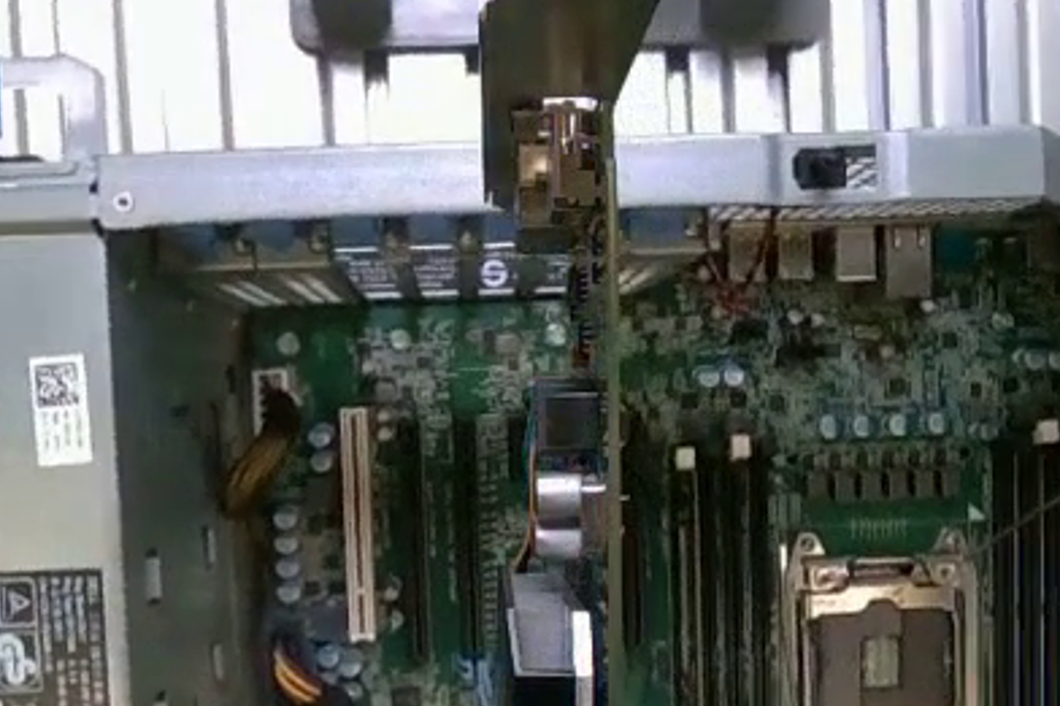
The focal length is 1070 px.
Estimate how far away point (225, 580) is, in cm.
36.5
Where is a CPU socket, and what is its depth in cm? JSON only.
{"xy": [877, 647], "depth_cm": 40.7}
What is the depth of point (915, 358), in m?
0.402
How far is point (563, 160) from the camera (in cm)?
15.8
